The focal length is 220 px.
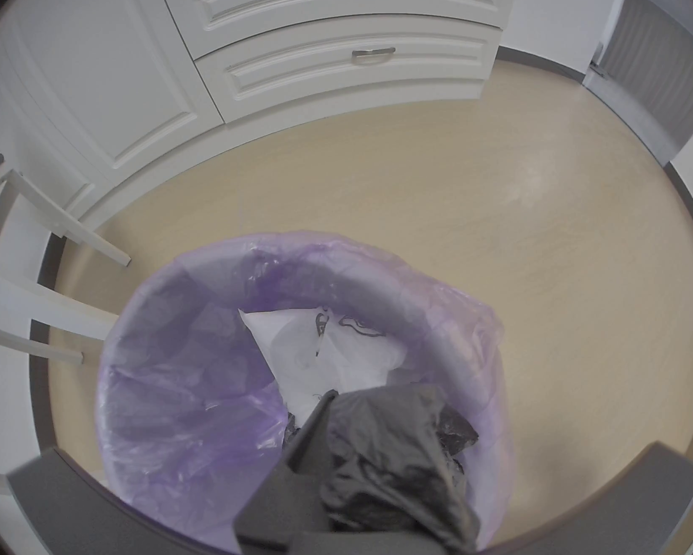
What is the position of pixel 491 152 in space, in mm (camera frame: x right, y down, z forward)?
(367, -317, 442)

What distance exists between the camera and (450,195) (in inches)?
15.68

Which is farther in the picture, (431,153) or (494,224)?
(431,153)

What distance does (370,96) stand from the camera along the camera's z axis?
1.648 ft

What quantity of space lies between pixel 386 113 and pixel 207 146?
0.51m

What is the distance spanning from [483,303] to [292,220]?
36.9 cm

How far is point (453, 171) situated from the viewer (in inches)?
16.61

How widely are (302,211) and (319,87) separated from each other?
1.142 feet

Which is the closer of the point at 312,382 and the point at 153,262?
the point at 312,382

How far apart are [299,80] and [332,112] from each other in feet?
0.45

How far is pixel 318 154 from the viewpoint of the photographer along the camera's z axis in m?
0.48

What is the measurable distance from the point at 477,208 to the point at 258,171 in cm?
49.6

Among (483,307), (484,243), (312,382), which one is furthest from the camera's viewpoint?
(484,243)

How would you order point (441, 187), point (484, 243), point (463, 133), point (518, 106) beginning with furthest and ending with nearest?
point (518, 106)
point (463, 133)
point (441, 187)
point (484, 243)

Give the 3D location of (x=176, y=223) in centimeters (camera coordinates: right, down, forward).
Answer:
(-41.9, -13.3, 44.9)

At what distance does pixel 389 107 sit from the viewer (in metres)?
0.53

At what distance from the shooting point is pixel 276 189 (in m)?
0.45

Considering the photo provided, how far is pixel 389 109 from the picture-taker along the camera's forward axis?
0.53 metres

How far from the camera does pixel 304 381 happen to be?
0.317 feet

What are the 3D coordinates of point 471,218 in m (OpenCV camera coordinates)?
(0.240, -0.113, 0.375)

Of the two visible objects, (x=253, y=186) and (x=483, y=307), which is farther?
(x=253, y=186)

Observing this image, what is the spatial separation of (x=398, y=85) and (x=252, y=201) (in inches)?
20.09

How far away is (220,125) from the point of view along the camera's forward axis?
0.45 meters
